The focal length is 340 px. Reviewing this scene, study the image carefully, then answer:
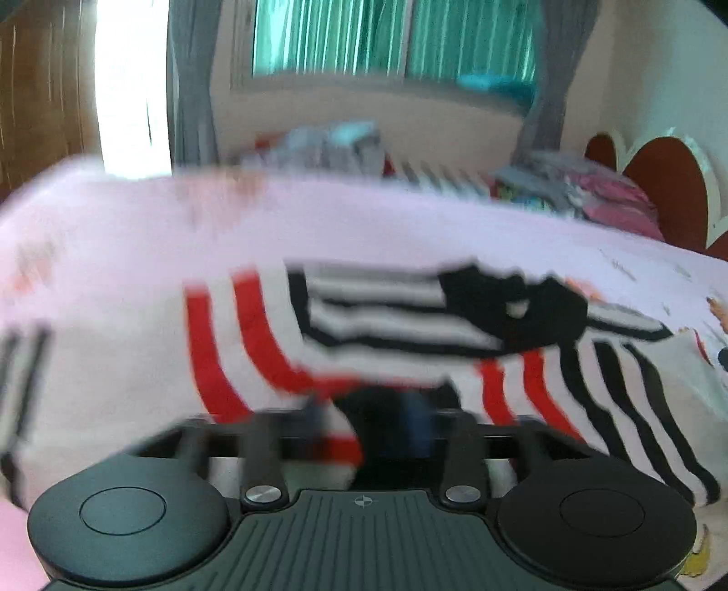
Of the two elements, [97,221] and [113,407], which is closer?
[113,407]

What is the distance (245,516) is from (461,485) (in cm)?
4.4

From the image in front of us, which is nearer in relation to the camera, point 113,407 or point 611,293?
point 113,407

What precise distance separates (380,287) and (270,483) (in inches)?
7.98

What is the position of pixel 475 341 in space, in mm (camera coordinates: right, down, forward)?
(75, 19, 226)

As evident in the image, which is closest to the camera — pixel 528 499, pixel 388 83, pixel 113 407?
pixel 528 499

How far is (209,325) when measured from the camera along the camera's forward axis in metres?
0.20

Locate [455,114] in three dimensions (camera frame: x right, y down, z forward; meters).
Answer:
(0.471, -1.056, 1.524)

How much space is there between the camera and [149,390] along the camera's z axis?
159mm

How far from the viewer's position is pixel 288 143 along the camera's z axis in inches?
43.36

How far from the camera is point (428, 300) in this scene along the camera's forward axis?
0.25 meters

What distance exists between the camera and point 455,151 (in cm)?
162.6

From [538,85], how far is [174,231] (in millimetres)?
1934

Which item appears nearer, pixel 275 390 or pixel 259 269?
pixel 275 390

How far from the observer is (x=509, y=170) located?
1291mm

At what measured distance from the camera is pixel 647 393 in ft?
0.63

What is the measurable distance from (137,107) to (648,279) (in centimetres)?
379.4

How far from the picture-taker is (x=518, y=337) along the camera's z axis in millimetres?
234

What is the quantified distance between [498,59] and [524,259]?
9.211ft

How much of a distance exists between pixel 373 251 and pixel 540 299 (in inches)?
6.14

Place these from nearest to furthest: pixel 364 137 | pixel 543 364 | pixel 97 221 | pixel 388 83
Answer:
pixel 543 364, pixel 97 221, pixel 364 137, pixel 388 83

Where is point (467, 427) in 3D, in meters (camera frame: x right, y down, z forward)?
(0.029, 0.032, 0.090)

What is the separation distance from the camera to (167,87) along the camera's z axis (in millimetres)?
1287
